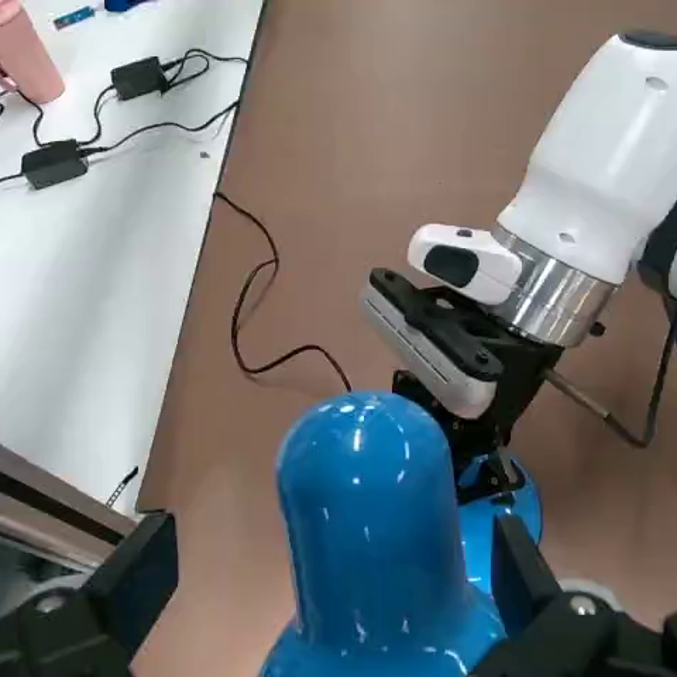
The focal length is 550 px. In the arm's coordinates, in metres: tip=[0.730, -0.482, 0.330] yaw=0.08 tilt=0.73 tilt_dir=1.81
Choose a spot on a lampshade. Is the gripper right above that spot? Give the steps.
Lampshade: at (370, 536)
Spot straight below the gripper: (337, 523)
Gap right in the image ≈ 0.011 m
Gap up in the image ≈ -0.005 m
Image right, in the arm's axes = (cos(yaw), sin(yaw)) = (cos(0.08), sin(0.08)) = (0.997, 0.080)
Image up, in the arm's axes = (-sin(yaw), cos(yaw)) = (-0.080, 0.997)
Move = gap right × image right + gap up × image up = 0.011 × (0.997, 0.080) + (-0.005) × (-0.080, 0.997) = (0.011, -0.004) m
Target = tip + move = (0.730, -0.482) + (0.011, -0.004) = (0.741, -0.486) m
Distance to move = √(0.011² + (-0.004)²) = 0.012 m
Lined up (within 0.02 m)? 0.012 < 0.02, so yes
